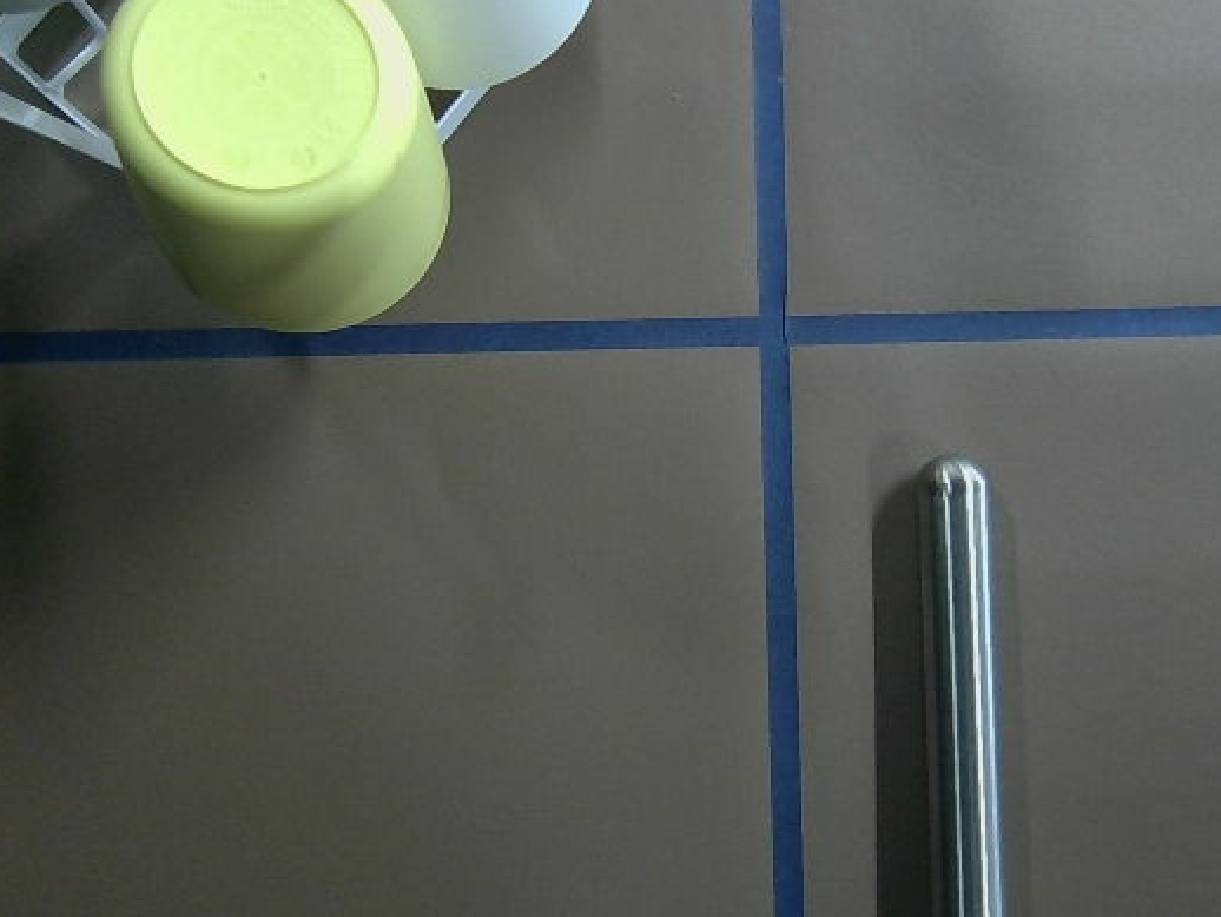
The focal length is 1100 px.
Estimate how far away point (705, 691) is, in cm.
36.1
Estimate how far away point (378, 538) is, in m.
0.359
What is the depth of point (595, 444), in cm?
36.2
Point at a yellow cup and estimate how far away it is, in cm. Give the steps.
Position in the image: (262, 83)
Edges: (129, 184), (420, 87)
Size in the image = √((420 − 129)² + (184 − 87)²) = 307 px
Real size ≈ 5.8 cm
Distance from the camera = focal length × real size ÷ size in the image = 1100 × 5.8 ÷ 307 = 20.8 cm
